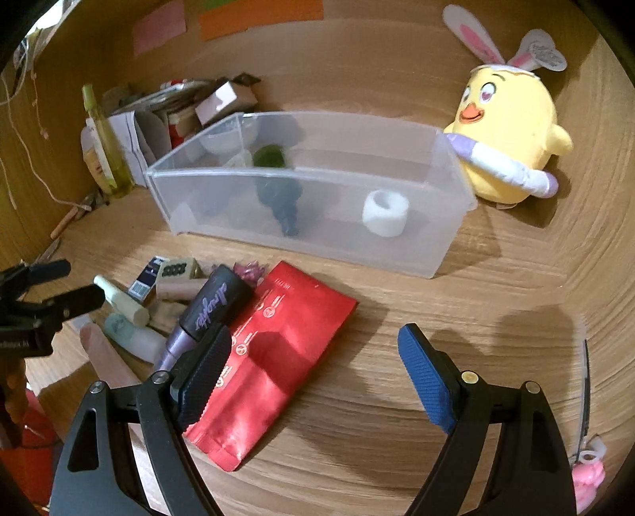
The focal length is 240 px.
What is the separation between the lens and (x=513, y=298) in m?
0.153

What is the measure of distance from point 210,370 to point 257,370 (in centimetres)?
4.1

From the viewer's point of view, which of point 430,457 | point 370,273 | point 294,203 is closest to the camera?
point 430,457

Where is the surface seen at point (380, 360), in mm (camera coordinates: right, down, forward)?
(41, 59, 137)

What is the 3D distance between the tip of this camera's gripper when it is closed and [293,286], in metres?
0.029

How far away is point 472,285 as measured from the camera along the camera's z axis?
0.166 meters

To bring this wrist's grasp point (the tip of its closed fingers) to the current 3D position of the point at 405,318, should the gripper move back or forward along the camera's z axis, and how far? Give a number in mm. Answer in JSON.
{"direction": "forward", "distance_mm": 26}

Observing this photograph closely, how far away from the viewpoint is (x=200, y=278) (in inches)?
6.63

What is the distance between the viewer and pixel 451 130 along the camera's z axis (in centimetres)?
27.5

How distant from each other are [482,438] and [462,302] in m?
0.135

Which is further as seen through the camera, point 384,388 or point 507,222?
point 507,222

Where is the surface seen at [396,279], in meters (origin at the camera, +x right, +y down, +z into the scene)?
(0.063, 0.011, 0.177)

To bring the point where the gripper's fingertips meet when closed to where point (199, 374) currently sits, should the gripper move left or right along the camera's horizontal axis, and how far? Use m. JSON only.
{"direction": "left", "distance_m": 0.041}

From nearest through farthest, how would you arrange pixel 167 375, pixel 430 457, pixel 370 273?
pixel 167 375 < pixel 430 457 < pixel 370 273

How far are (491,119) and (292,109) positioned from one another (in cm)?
29.5

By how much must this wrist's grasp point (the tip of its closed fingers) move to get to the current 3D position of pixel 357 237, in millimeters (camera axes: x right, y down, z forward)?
(30, -55, 38)

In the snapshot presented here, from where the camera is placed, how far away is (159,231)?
0.788ft

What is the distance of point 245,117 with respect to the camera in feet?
0.885

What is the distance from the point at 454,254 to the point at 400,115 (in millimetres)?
246

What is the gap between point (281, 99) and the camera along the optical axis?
0.330 meters

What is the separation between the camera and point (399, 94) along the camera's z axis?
0.281m

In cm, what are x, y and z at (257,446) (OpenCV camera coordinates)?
(-3.0, 10.0, 10.5)

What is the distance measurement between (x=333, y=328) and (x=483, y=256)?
0.163m

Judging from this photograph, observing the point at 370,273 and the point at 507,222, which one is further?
the point at 507,222

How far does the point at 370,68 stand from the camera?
0.860ft

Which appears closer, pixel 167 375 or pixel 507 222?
pixel 167 375

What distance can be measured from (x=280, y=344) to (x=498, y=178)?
0.229 meters
